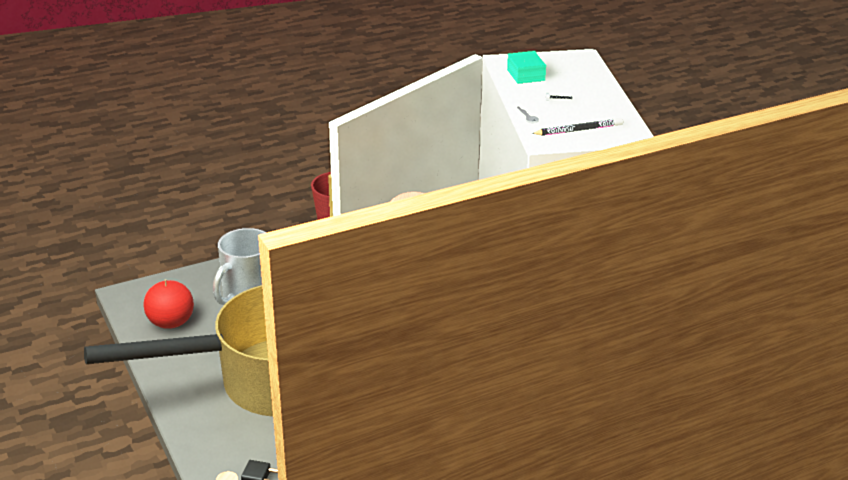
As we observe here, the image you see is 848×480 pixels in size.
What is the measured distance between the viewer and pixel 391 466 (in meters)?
0.950

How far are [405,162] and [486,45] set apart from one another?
268.5 centimetres

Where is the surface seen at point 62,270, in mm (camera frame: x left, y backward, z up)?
(934, -3092, -79)

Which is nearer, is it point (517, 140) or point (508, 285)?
point (508, 285)

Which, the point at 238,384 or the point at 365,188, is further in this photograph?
the point at 365,188

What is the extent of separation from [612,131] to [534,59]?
0.622 feet

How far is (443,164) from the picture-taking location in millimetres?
1769

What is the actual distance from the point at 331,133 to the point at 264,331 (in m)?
0.300

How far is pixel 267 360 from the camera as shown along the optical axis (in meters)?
1.493

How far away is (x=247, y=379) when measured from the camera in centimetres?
152.2

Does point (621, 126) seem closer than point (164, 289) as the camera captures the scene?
Yes

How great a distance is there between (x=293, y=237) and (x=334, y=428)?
0.572ft

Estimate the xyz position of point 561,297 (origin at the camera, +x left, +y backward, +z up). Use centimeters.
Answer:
(-10.8, -94.2, -4.5)

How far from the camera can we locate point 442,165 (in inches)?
69.60

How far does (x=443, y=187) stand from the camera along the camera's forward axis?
179.1cm

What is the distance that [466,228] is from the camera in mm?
861

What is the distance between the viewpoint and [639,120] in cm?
157.5
